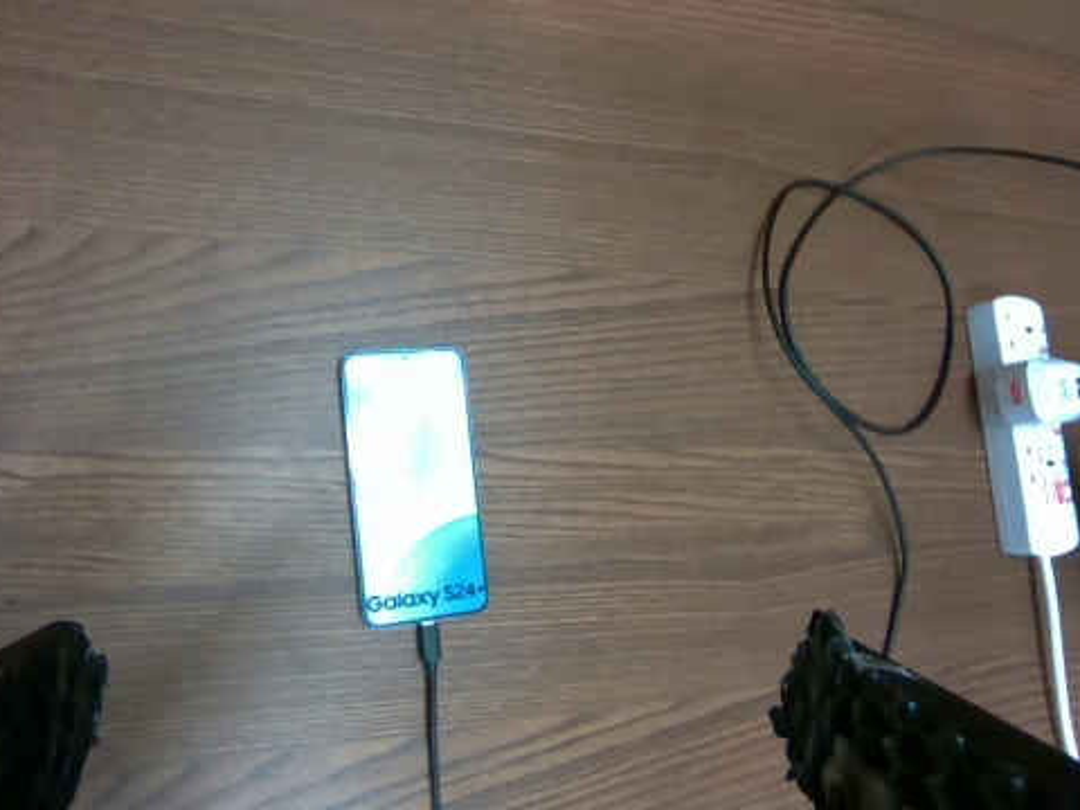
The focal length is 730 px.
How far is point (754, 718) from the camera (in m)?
0.49
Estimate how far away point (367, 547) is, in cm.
41.6
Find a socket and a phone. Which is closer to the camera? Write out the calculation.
Socket: pixel (1029, 475), depth ≈ 56.6 cm
Phone: pixel (403, 385), depth ≈ 43.3 cm
Comparison: 43.3 < 56.6
Closer: phone
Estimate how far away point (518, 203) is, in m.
0.48
